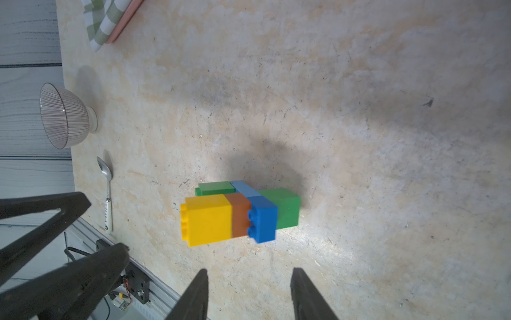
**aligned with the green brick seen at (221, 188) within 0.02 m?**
No

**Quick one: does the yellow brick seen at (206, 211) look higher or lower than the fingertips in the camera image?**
Higher

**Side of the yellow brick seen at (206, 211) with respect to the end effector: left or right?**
left

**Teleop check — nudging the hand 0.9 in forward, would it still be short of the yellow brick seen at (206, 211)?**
Yes

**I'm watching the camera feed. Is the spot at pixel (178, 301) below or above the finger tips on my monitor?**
Below

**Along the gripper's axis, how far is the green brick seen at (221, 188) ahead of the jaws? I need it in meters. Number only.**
0.100

